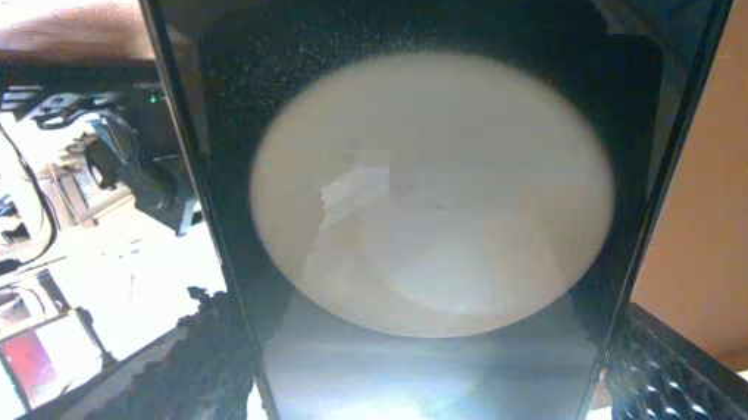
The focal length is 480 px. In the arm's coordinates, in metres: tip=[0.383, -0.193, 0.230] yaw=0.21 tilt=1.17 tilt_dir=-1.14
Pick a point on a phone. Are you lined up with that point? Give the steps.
Phone: at (434, 50)
Going straight down, the gripper lands at: (432, 325)
Error right in the image ≈ 0.022 m
Error up in the image ≈ 0.033 m
Image right, in the arm's axes = (cos(yaw), sin(yaw)) = (cos(0.21), sin(0.21)) = (0.978, 0.208)
Image up, in the arm's axes = (-sin(yaw), cos(yaw)) = (-0.208, 0.978)
Move = error right × image right + error up × image up = 0.022 × (0.978, 0.208) + 0.033 × (-0.208, 0.978) = (0.015, 0.037) m
Goal = tip + move = (0.383, -0.193) + (0.015, 0.037) = (0.398, -0.156) m
Distance to move = √(0.015² + 0.037²) = 0.040 m
Lined up (within 0.02 m)? 0.040 ≥ 0.02, so no
